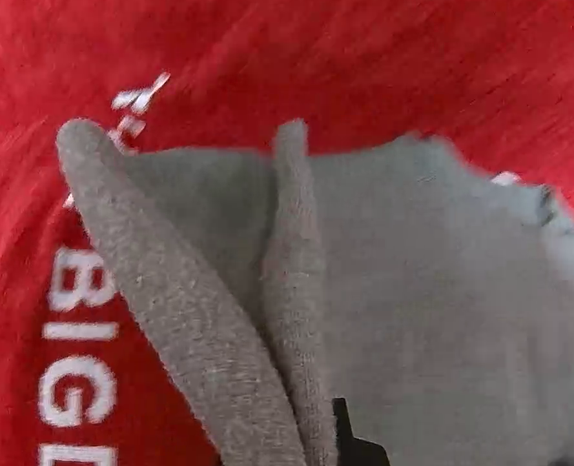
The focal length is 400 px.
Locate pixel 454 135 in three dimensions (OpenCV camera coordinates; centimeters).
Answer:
(10.3, -6.5, 23.1)

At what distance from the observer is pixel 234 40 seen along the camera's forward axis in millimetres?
170

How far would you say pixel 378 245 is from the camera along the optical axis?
196mm

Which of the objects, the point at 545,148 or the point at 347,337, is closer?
the point at 347,337

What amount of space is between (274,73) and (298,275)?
122mm

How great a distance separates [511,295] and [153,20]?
0.242 meters

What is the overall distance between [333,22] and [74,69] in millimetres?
136

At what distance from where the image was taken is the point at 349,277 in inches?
7.22

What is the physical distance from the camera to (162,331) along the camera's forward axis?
8.9cm

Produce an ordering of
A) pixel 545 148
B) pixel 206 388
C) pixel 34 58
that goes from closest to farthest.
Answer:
1. pixel 206 388
2. pixel 34 58
3. pixel 545 148

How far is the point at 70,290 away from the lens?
159 mm

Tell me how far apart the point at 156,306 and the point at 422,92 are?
0.586 ft

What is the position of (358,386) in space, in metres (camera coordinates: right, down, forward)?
(0.031, 0.066, 0.162)

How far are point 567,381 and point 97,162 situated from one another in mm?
276

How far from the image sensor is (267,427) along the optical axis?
0.080 m

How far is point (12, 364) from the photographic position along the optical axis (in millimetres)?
137

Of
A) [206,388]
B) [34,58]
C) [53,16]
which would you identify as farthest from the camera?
[34,58]

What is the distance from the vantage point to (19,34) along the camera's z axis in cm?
15.0

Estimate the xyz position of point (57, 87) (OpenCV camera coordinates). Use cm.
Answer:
(-13.0, -9.0, 19.2)

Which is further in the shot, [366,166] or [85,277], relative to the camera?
[366,166]

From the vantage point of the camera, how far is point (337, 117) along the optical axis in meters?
0.217

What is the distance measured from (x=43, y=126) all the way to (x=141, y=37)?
0.271ft

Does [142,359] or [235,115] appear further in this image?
[235,115]
